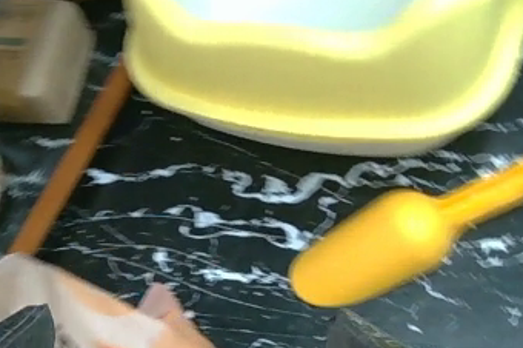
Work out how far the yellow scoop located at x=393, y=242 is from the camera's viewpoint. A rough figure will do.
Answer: The depth is 41 cm.
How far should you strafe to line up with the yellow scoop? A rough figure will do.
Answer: It's 14 cm to the right.
